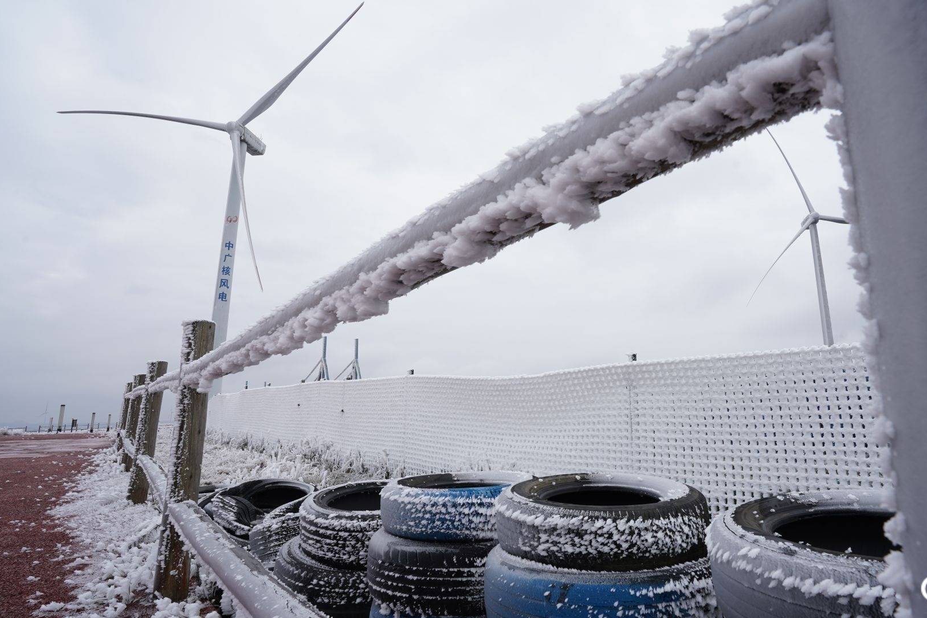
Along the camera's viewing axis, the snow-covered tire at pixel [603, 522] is 5.3 feet out.
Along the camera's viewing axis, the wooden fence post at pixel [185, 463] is 8.6 feet out.
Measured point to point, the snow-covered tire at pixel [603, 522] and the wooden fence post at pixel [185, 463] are 6.5 feet apart.
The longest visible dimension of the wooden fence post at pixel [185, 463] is 4.0 feet.
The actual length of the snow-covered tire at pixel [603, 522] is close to 1.9 feet.
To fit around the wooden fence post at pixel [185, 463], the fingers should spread 0.3 feet.
